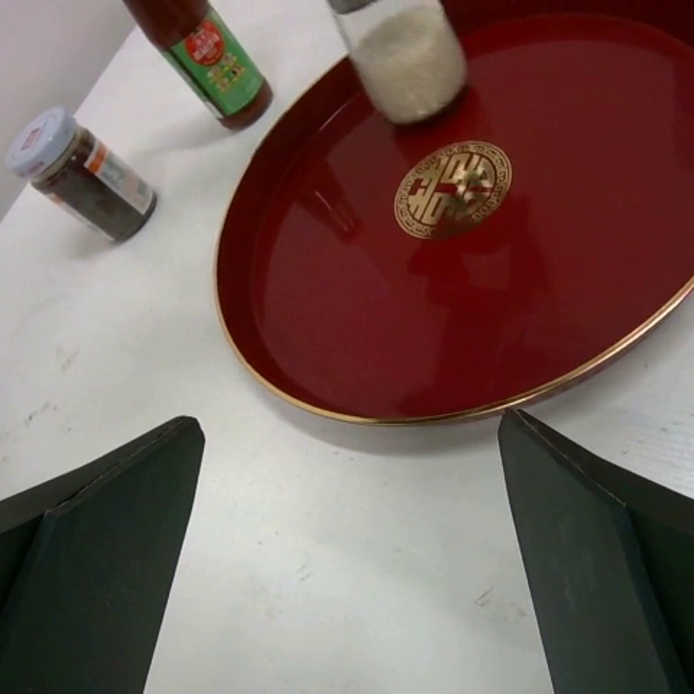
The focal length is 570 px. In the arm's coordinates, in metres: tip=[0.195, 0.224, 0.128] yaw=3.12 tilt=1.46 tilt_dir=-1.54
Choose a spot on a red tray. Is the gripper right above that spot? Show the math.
Red tray: at (615, 122)
Spot straight below the gripper: (487, 530)
Gap right in the picture ≈ 0.097 m
Gap up in the picture ≈ 0.191 m
Picture right, in the arm's axes = (cos(yaw), sin(yaw)) = (cos(3.12), sin(3.12)) = (-1.000, 0.022)
Picture up, in the arm's axes = (-sin(yaw), cos(yaw)) = (-0.022, -1.000)
Move = gap right · picture right + gap up · picture up = 0.097 · (-1.000, 0.022) + 0.191 · (-0.022, -1.000) = (-0.101, -0.189) m
Target = tip + move = (0.195, 0.224) + (-0.101, -0.189) = (0.094, 0.035) m
Length of the move = √((-0.101)² + (-0.189)²) = 0.214 m
Lined up (within 0.02 m)? 0.214 ≥ 0.02, so no
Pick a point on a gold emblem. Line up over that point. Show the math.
Gold emblem: at (457, 187)
Spot straight below the gripper: (487, 530)
Gap right in the picture ≈ 0.011 m (as if seen from straight overhead; perspective puts the point's pixel left of the landing spot)
Gap up in the picture ≈ 0.187 m
Picture right, in the arm's axes = (cos(yaw), sin(yaw)) = (cos(3.12), sin(3.12)) = (-1.000, 0.022)
Picture up, in the arm's axes = (-sin(yaw), cos(yaw)) = (-0.022, -1.000)
Move = gap right · picture right + gap up · picture up = 0.011 · (-1.000, 0.022) + 0.187 · (-0.022, -1.000) = (-0.015, -0.187) m
Target = tip + move = (0.195, 0.224) + (-0.015, -0.187) = (0.180, 0.037) m
Length of the move = √((-0.015)² + (-0.187)²) = 0.188 m
Already lined up (within 0.02 m)? 0.188 ≥ 0.02, so no
